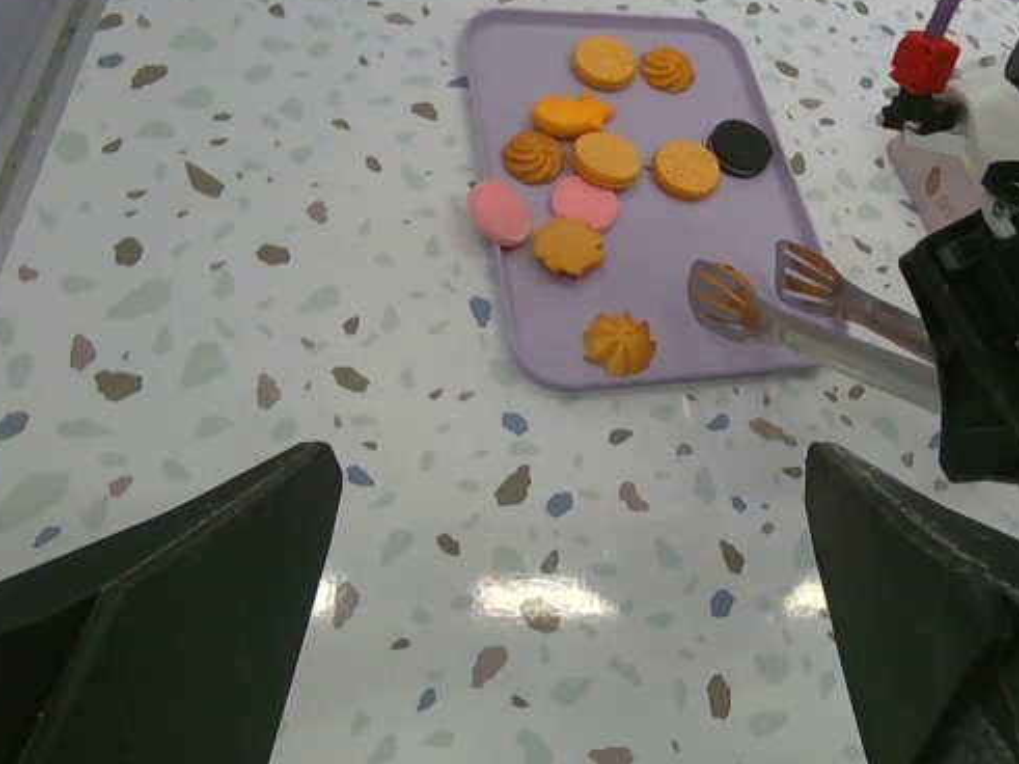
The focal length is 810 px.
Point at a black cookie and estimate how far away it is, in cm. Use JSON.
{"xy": [739, 146], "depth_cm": 57.6}
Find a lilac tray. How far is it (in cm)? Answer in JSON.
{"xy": [519, 48], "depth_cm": 59.4}
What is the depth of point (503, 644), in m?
0.39
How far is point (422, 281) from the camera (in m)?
0.48
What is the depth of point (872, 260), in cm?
57.3
